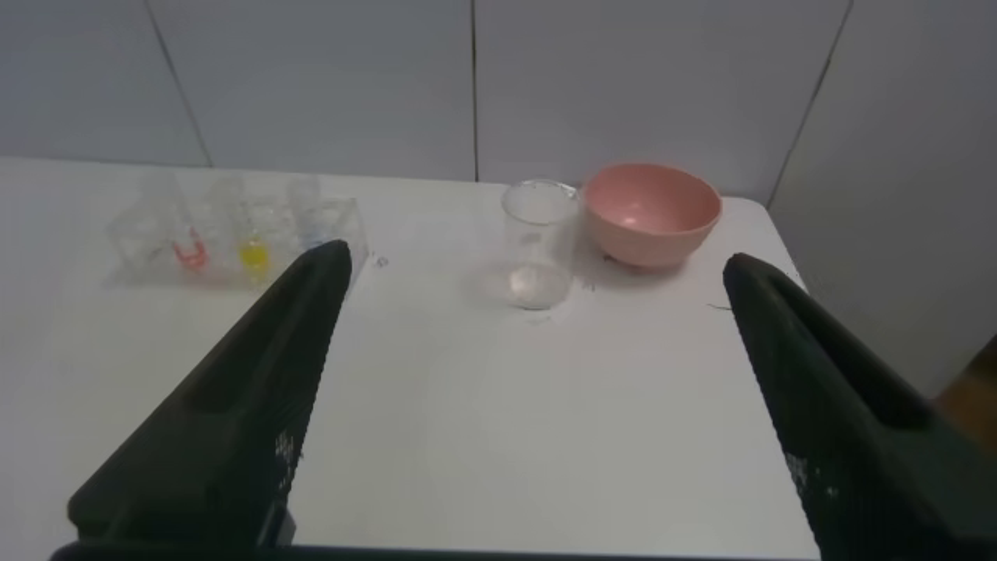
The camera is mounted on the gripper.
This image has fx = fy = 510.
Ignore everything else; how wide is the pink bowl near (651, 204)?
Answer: Around 14.6 cm across.
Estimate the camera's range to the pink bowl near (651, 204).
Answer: It's 60.6 cm away.
